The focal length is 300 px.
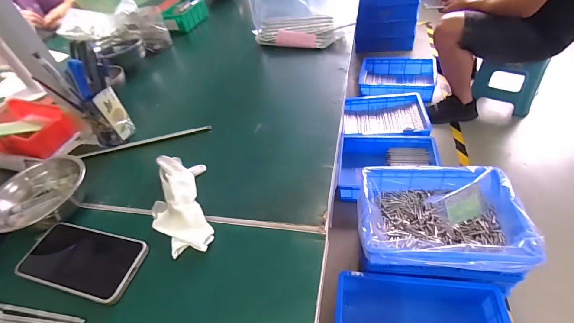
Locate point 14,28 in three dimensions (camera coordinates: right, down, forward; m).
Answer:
(-0.363, -0.177, 0.397)

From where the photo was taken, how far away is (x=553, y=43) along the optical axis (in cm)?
110.3

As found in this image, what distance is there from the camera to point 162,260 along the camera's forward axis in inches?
13.93

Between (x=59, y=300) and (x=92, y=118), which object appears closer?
(x=59, y=300)

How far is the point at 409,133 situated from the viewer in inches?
50.20

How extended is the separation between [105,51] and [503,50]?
1464mm

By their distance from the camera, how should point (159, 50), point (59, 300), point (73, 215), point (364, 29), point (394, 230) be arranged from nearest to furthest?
point (59, 300)
point (73, 215)
point (159, 50)
point (394, 230)
point (364, 29)

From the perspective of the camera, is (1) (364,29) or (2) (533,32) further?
(1) (364,29)

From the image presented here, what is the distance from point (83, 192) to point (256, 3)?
0.528 metres

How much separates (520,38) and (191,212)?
1.429 m

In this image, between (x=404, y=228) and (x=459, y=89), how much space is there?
2.508 ft

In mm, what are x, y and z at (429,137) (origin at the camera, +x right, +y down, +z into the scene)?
(595, -99, 1246)

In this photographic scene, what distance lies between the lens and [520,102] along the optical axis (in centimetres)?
129.9

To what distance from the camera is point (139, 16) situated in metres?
0.805

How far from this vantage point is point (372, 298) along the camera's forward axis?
0.857 meters

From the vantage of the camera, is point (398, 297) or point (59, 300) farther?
point (398, 297)

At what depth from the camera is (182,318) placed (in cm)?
32.2

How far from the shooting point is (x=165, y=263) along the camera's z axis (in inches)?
13.80

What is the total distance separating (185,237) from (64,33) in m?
0.900

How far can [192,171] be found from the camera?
0.444m

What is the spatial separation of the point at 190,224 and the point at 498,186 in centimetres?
86.3

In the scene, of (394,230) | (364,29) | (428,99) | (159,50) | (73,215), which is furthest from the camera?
(364,29)

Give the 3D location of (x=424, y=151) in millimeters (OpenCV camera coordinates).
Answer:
(581, -43, 1259)
